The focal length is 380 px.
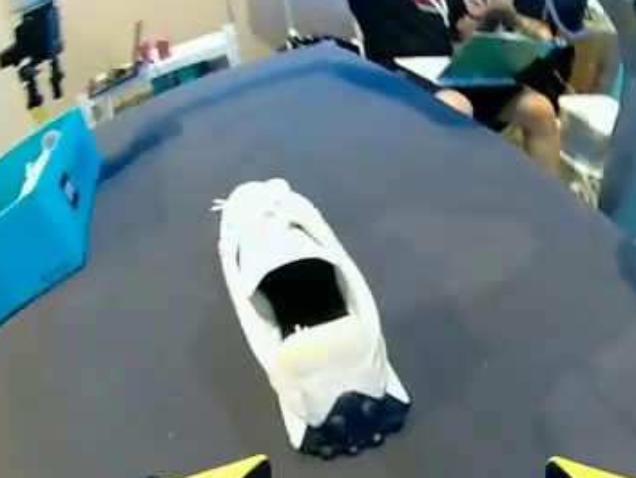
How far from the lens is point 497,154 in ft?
1.670

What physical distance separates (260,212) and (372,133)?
0.329m

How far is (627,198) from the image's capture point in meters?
0.578

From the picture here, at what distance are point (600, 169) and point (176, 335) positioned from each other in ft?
5.613

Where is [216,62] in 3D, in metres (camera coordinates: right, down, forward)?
(-0.544, -0.890, 1.739)

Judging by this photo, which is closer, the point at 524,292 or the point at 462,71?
the point at 524,292

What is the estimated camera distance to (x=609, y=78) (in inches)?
78.85

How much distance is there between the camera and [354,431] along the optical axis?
0.220m

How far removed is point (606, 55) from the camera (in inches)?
76.58

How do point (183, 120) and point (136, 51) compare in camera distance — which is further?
point (136, 51)

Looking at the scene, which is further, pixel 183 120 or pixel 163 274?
pixel 183 120

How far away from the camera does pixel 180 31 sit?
6.587 feet

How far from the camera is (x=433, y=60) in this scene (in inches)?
52.04

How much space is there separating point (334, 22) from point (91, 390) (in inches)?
89.82

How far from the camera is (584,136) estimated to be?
131.5 cm

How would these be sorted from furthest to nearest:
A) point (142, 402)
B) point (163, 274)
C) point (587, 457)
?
1. point (163, 274)
2. point (142, 402)
3. point (587, 457)

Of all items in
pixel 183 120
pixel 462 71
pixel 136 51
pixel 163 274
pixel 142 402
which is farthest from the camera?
pixel 136 51

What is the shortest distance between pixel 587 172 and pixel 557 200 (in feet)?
4.197

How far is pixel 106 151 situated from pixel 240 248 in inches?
26.17

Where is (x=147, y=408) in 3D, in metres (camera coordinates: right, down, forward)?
(-0.163, 0.140, 0.300)

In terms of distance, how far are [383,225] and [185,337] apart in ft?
0.783

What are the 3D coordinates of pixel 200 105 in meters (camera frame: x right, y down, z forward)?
(-0.276, -0.306, 0.808)

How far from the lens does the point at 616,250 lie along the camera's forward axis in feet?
1.141
